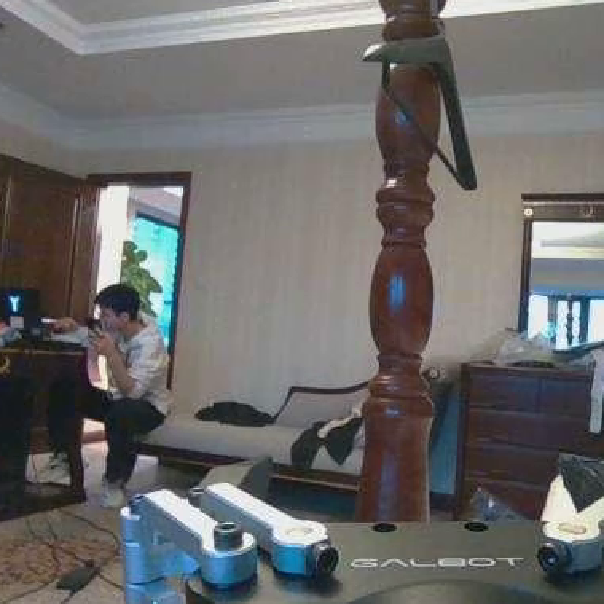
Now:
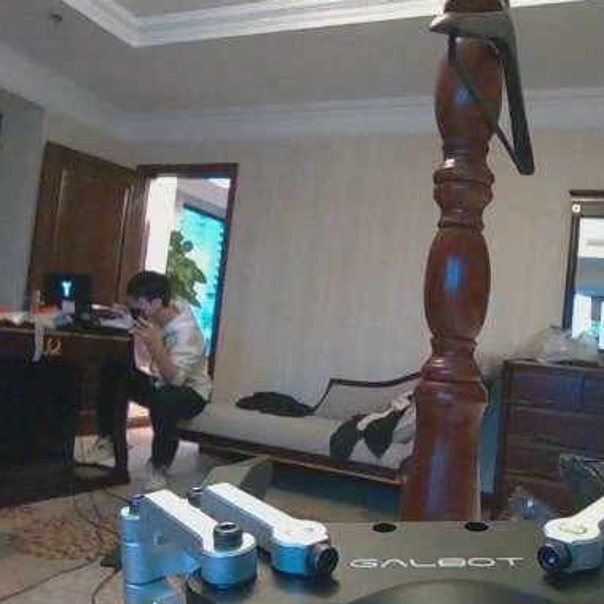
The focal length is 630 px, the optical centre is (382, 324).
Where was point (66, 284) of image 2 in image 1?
[13, 299]
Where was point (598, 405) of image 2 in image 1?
[554, 405]
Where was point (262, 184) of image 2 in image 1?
[216, 192]
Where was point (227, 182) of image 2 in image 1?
[180, 190]
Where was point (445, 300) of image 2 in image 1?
[390, 317]
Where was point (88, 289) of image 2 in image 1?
[37, 303]
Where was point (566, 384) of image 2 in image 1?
[523, 386]
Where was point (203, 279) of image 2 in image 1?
[158, 289]
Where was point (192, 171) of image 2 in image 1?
[144, 179]
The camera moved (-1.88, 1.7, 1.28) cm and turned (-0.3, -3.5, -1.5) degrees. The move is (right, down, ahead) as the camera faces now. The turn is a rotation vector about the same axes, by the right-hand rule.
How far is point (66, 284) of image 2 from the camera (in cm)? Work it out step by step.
In image 1: (13, 299)
Lens distortion: small
Corrected for the turn = (13, 299) rotated by (0.3, 3.5, 1.5) degrees = (64, 288)
Parallax in y = 288 - 284 = 4 px, too small to triangulate
Depth by eye ~ 304.4 cm
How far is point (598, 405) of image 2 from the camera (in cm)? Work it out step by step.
In image 1: (554, 405)
Lens distortion: small
Corrected for the turn = (554, 405) rotated by (0.3, 3.5, 1.5) degrees = (594, 408)
Parallax in x = 594 - 598 = -4 px, too small to triangulate
Depth by eye ~ 306.9 cm
